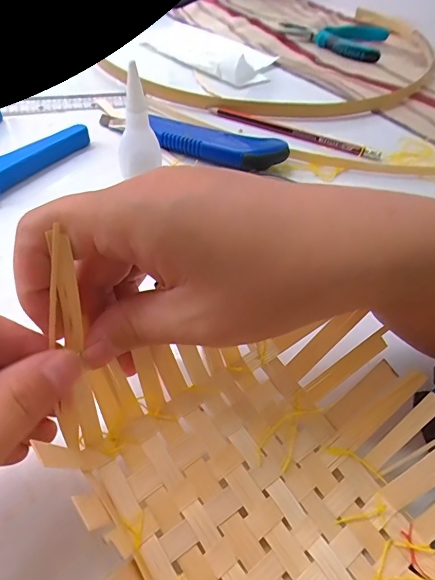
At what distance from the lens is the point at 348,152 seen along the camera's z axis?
36.4 cm

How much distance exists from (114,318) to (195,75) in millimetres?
395

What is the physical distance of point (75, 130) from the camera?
0.344 m

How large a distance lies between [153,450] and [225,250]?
9.6 centimetres

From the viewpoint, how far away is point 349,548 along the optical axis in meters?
0.165

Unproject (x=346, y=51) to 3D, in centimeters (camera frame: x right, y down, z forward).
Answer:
(16.2, -30.1, 51.5)

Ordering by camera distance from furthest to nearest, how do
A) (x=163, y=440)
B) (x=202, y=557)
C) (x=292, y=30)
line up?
(x=292, y=30) > (x=163, y=440) > (x=202, y=557)

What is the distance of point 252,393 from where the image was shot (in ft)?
0.647

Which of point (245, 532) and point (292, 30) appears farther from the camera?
point (292, 30)

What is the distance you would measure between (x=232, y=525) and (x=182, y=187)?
0.433ft

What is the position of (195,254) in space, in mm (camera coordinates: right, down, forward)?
(-7, -11, 128)

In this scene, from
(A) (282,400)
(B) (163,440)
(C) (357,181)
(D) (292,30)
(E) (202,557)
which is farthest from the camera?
(D) (292,30)

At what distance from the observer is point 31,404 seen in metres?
0.134

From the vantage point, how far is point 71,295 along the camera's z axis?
151 millimetres

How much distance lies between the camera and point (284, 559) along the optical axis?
160 mm

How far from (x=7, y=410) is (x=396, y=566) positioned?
0.520 ft

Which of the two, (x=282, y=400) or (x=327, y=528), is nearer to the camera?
(x=327, y=528)

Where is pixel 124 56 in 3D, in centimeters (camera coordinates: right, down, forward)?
(-11.3, -28.1, 49.3)

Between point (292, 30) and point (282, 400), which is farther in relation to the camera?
point (292, 30)

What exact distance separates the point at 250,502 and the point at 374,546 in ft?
0.173

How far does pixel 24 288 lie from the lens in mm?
146

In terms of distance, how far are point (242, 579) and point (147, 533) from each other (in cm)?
4.0

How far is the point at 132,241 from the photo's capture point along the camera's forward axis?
0.130 metres
